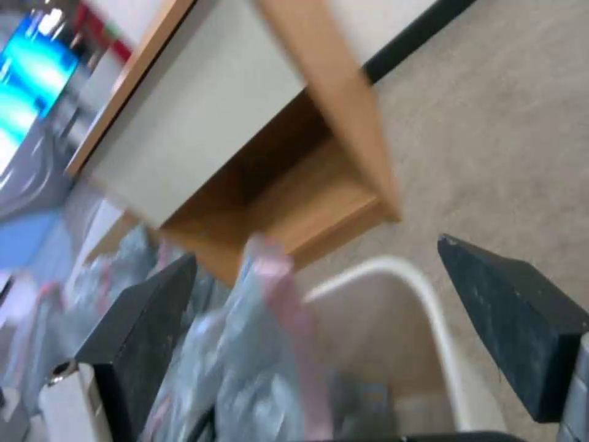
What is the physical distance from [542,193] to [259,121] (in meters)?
0.439

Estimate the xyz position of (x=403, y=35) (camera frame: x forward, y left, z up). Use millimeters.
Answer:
(750, -271, 348)

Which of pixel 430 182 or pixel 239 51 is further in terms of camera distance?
pixel 430 182

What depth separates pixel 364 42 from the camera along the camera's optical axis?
30.44 inches

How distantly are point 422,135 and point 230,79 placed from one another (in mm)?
420

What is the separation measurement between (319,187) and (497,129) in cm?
34.7

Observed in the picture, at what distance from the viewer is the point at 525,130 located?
0.501 m

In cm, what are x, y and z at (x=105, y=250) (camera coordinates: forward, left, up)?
(109.9, 70.5, -8.5)

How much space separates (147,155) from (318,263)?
38.7 cm

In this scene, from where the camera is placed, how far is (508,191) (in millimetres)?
481

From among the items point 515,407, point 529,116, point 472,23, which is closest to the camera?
point 515,407

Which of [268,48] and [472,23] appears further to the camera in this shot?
[472,23]

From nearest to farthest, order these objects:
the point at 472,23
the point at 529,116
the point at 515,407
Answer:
1. the point at 515,407
2. the point at 529,116
3. the point at 472,23

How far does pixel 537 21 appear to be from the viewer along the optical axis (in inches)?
22.25

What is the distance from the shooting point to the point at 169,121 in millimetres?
459

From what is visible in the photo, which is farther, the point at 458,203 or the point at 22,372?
the point at 22,372

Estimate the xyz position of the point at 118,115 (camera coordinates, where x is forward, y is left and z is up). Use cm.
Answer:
(44.0, 26.3, 11.5)

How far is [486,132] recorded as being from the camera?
21.42 inches

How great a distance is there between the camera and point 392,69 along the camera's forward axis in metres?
0.784

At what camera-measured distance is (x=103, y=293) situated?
934mm

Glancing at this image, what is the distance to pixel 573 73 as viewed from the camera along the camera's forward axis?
0.488 meters

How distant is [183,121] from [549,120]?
0.587 m

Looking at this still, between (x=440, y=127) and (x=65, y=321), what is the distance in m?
0.947
